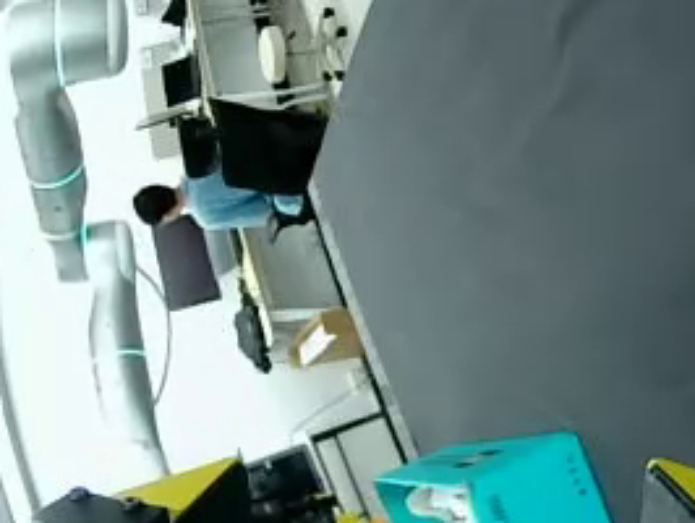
Which is farther away in this picture, the spot at (429, 218) or the spot at (369, 516)? Format: JSON
Answer:
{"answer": "spot at (369, 516)"}
Which sits in front relative to the camera, the spot at (628, 35) or the spot at (181, 328)? Format: JSON
Answer:
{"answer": "spot at (628, 35)"}
Tell me if the spot at (210, 351) is beyond 5 ft from the camera. Format: JSON
Answer:
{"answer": true}
How far back from the lens is the spot at (14, 430)? Measure in feet. A rough figure will do. Format: JSON
Answer:
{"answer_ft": 9}
